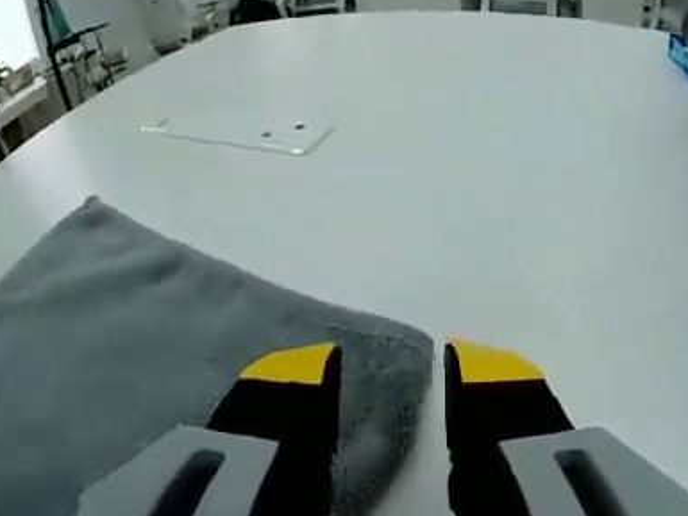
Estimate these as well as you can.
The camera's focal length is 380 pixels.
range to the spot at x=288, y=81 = 456 mm
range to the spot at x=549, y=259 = 185 mm
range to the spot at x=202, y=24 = 3033 mm
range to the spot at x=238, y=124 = 382 mm
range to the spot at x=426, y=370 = 156 mm
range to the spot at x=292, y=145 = 322 mm
